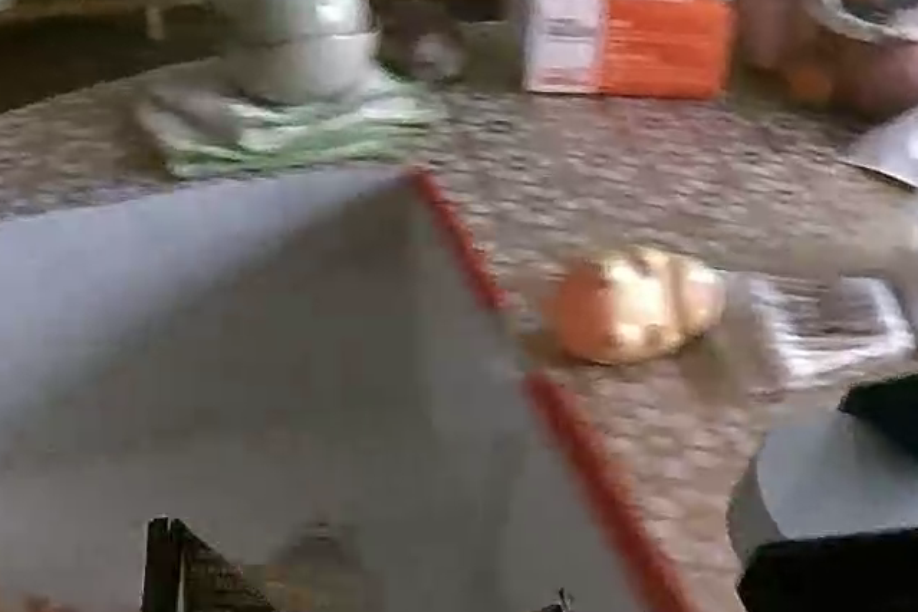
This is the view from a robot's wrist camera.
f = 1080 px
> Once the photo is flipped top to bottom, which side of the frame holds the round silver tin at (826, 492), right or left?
Right
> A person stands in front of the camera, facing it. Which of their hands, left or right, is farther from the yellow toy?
Right
